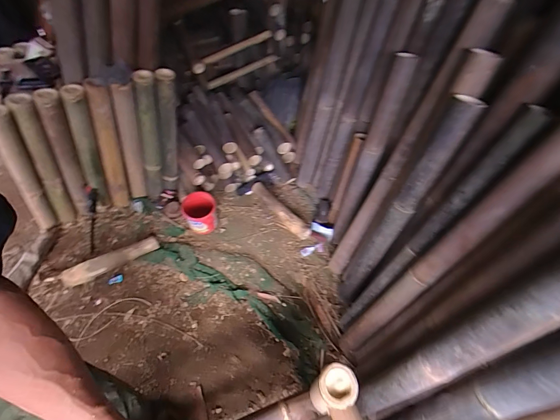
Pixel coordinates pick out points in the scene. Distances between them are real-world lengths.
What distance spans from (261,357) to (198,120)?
3.925ft

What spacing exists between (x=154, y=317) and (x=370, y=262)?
83.4cm

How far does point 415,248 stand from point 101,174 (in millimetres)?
1271

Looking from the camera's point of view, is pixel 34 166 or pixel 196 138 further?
pixel 196 138

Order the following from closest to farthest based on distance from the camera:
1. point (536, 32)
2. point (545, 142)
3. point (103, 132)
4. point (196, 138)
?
point (545, 142) → point (536, 32) → point (103, 132) → point (196, 138)

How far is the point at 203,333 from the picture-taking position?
3.772ft

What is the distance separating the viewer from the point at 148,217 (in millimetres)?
1443

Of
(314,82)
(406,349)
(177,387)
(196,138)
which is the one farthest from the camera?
(196,138)

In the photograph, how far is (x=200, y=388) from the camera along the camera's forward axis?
3.401 ft

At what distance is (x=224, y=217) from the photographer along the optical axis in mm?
1472

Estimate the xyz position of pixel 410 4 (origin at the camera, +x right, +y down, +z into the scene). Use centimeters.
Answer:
(41.5, -65.2, 97.4)

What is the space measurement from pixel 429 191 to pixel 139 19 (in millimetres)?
1055

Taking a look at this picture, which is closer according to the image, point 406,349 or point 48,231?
point 406,349

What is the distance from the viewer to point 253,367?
1081 millimetres

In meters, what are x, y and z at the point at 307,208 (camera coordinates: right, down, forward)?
(0.136, -0.010, 1.532)

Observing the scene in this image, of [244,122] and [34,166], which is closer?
[34,166]

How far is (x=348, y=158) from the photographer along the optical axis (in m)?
1.31

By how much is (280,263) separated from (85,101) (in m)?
0.95

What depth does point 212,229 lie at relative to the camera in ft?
4.63

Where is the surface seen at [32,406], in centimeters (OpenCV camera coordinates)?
(-26.3, 20.9, 32.6)

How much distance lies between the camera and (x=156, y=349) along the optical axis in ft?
3.63

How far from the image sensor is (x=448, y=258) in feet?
2.38

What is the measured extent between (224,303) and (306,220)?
0.55 metres
